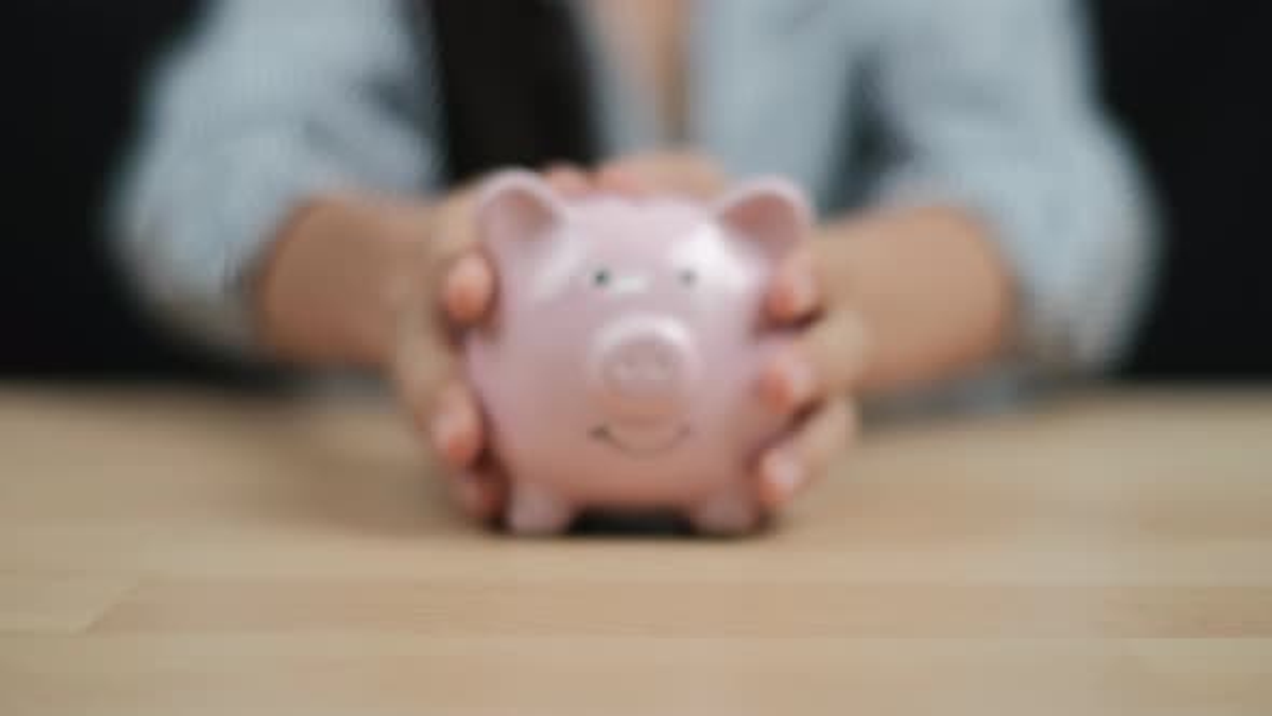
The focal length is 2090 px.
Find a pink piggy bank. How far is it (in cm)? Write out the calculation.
Location: (630, 350)
Edges: (613, 510), (647, 199)
Apparent size = √((647 − 613)² + (510 − 199)²) = 313 px
Actual size ≈ 9.0 cm
Depth = focal length × actual size ÷ apparent size = 2090 × 9.0 ÷ 313 = 60.1 cm
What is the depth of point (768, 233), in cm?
61.4
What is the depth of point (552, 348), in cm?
59.7
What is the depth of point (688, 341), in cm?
59.2
